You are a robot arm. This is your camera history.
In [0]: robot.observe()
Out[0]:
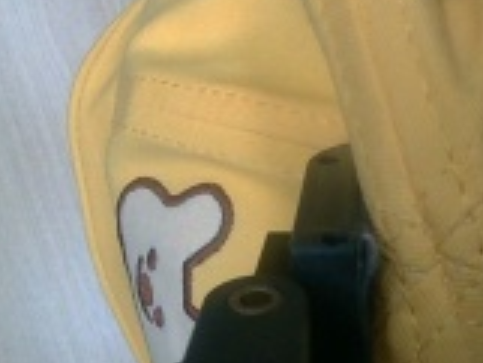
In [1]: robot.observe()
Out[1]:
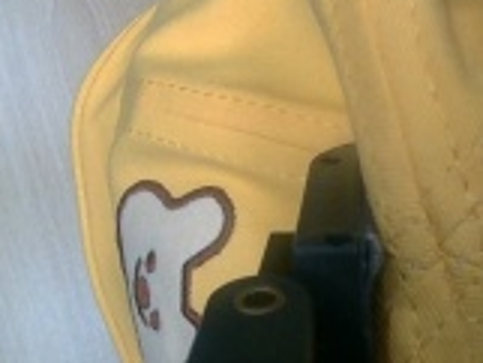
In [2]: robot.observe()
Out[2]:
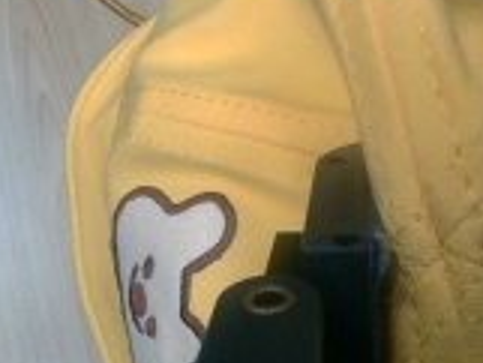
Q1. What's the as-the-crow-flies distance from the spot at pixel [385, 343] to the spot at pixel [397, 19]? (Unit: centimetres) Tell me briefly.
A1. My estimate is 4.4 cm.

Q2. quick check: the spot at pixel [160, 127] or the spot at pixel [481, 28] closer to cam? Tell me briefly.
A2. The closer one is the spot at pixel [481, 28].

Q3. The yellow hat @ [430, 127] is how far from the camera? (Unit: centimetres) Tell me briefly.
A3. The camera is 8.6 cm from the yellow hat @ [430, 127].

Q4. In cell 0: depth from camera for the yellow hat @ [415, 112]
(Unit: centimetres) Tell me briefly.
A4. 8.5 cm from the camera.

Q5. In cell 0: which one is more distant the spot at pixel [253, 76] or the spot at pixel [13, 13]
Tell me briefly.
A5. The more distant is the spot at pixel [13, 13].

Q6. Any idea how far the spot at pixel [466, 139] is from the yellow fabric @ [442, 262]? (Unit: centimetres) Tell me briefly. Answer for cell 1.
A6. Close to 1.7 cm.

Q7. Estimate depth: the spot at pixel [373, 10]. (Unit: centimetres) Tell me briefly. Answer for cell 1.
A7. Roughly 8.7 cm.

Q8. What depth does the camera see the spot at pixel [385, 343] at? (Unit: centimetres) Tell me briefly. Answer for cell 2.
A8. The spot at pixel [385, 343] sits about 8.3 cm away.

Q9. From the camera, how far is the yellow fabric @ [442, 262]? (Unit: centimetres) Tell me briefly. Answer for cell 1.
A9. Approximately 8.4 cm.

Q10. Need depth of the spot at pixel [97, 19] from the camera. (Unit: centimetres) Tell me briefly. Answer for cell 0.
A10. Depth: 28.8 cm.

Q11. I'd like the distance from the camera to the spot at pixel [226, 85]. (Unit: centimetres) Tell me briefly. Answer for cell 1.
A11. 13.7 cm from the camera.

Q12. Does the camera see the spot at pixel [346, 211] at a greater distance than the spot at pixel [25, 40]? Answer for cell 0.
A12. No.

